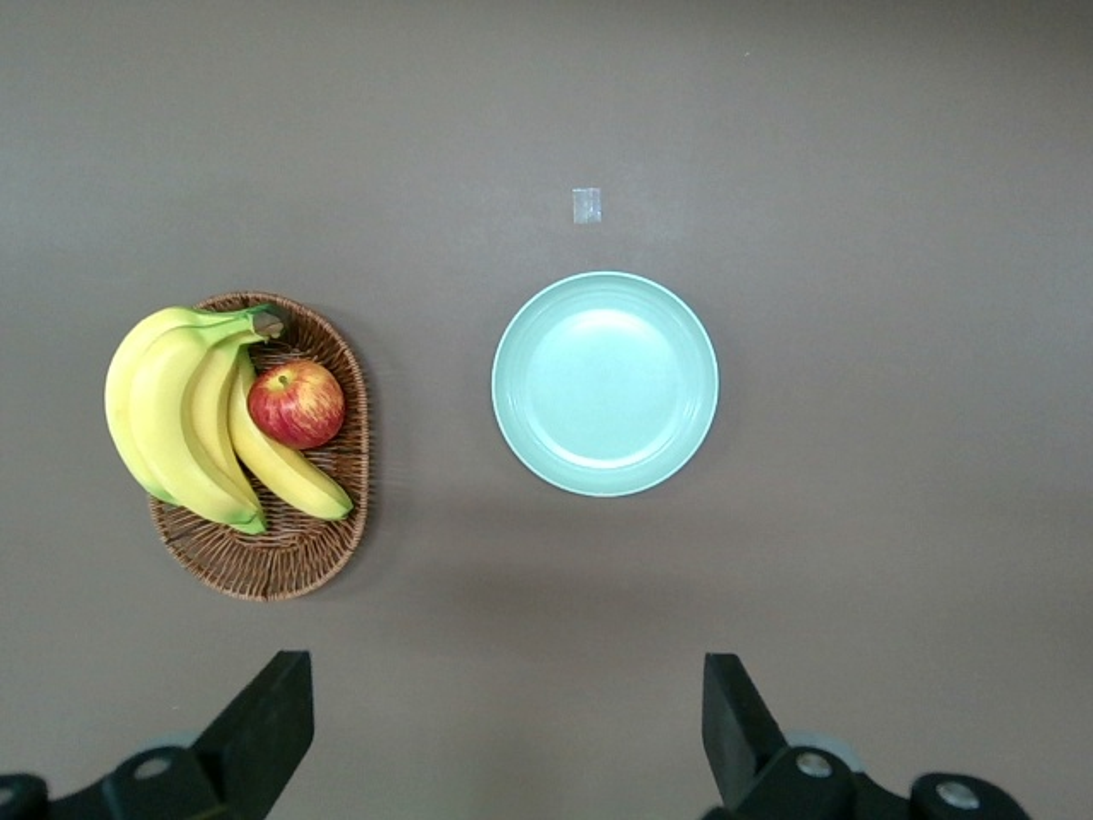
The real width of the red-yellow apple is roughly 0.077 metres.
The span of the pale mint-green plate from edge to edge is 0.200 metres.
The brown wicker basket appears at a camera distance of 0.628 metres.
